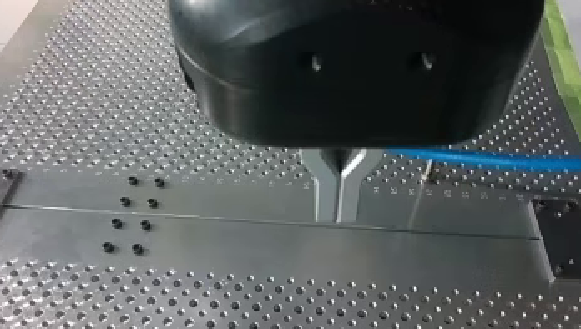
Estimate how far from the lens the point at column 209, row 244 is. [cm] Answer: 52.2 centimeters
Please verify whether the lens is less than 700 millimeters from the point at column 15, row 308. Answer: yes
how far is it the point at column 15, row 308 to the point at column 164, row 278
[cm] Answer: 13.6 centimeters
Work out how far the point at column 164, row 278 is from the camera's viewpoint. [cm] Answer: 49.5 centimeters
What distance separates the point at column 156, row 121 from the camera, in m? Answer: 0.651 meters
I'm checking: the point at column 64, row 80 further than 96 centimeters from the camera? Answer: no
